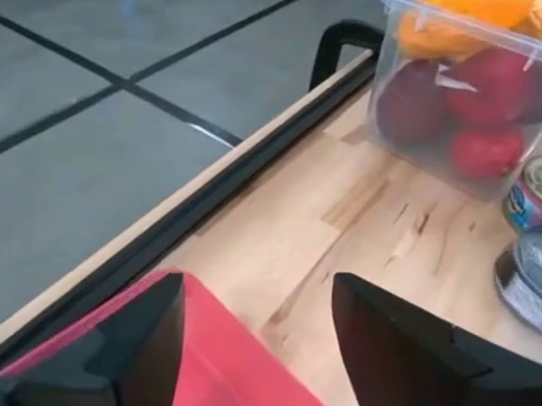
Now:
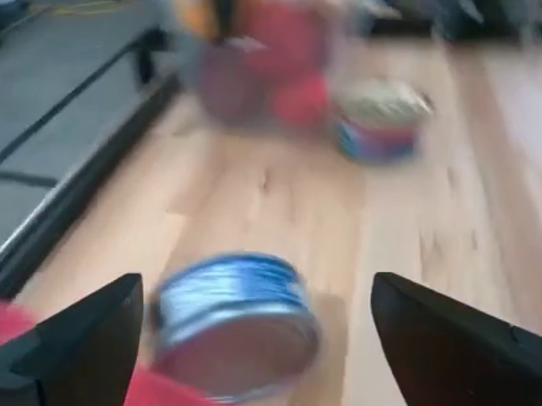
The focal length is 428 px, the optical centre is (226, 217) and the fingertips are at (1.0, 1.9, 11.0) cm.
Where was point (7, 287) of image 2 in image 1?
[170, 240]
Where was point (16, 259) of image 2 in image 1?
[182, 219]
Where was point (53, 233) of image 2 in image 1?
[214, 201]
